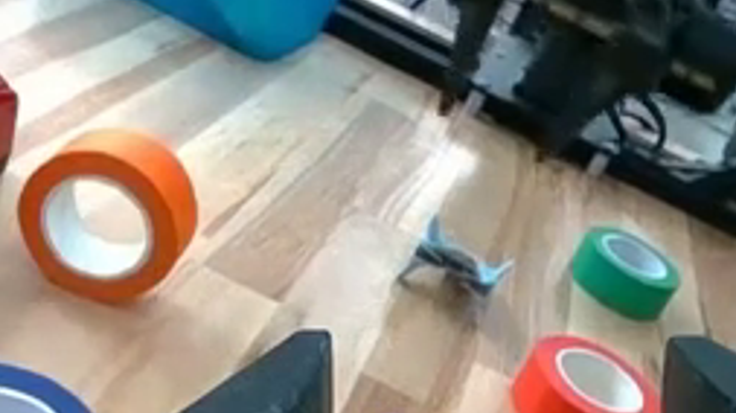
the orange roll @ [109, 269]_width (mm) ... 66
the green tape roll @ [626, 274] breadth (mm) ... 59
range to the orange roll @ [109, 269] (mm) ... 362
